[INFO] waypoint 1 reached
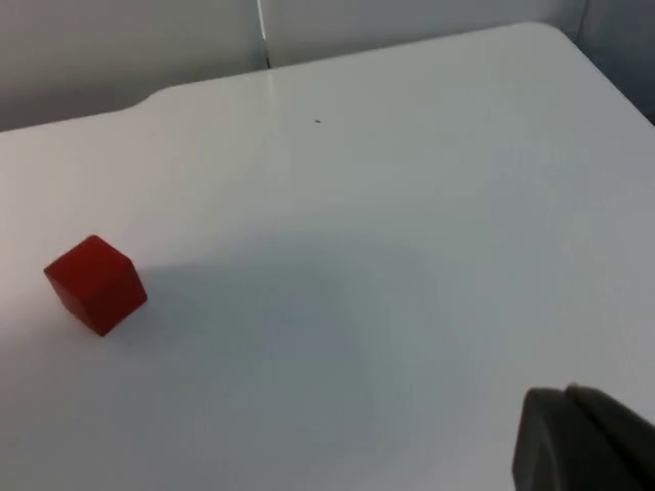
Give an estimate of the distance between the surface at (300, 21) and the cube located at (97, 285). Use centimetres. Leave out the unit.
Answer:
42.2
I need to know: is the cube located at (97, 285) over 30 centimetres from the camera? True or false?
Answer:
True
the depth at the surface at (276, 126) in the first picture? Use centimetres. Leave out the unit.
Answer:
66.1
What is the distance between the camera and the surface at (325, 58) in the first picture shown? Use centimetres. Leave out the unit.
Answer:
73.6
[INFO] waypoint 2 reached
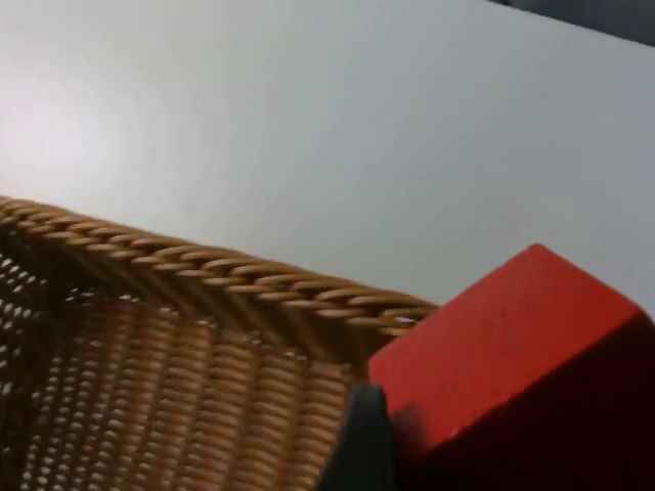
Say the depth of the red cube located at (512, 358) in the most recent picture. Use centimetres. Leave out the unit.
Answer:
10.6
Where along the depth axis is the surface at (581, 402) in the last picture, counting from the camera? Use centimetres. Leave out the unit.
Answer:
9.8
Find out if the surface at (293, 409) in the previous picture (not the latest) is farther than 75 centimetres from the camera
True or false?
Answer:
False
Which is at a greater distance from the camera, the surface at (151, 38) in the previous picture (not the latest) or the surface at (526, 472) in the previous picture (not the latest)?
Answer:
surface at (151, 38) in the previous picture (not the latest)
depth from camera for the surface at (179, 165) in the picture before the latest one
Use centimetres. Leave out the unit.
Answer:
62.9
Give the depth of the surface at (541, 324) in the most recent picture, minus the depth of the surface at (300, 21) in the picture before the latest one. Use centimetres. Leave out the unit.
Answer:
-62.4
